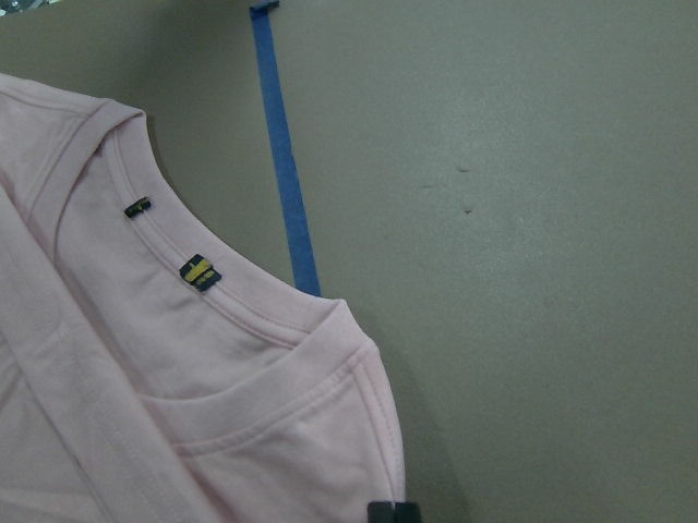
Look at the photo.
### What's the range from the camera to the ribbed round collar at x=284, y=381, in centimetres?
19.2 centimetres.

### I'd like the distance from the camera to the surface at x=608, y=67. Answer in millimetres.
242 millimetres.

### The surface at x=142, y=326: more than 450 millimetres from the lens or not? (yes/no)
No.

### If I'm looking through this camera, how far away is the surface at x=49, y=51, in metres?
0.298 metres.

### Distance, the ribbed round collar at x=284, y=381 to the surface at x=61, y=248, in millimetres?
127 millimetres.

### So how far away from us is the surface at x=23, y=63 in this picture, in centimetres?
29.6 centimetres.

